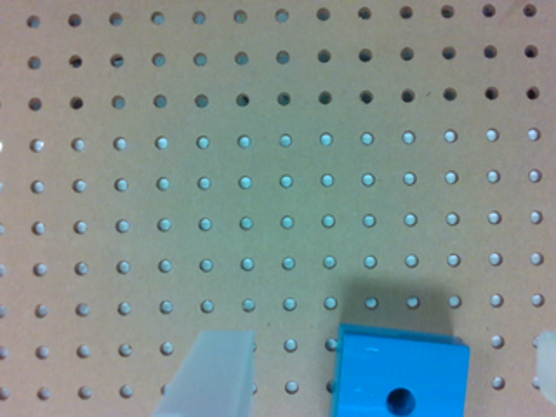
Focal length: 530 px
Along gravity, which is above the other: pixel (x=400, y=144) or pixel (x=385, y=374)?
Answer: Pixel (x=385, y=374).
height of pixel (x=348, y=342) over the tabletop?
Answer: 0.029 m.
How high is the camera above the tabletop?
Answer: 0.320 m.
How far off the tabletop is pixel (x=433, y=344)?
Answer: 0.029 m.
